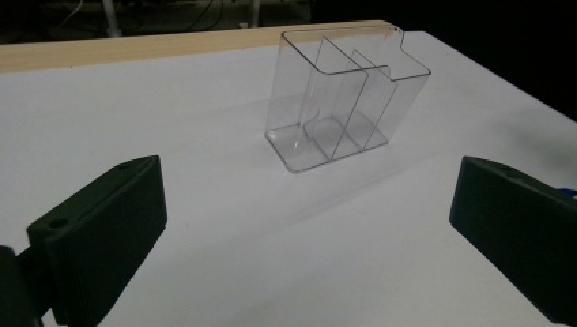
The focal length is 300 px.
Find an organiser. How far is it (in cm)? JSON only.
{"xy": [349, 78], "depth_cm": 20.4}
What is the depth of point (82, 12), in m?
1.607
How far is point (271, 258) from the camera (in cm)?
20.8
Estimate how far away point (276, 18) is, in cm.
202.5
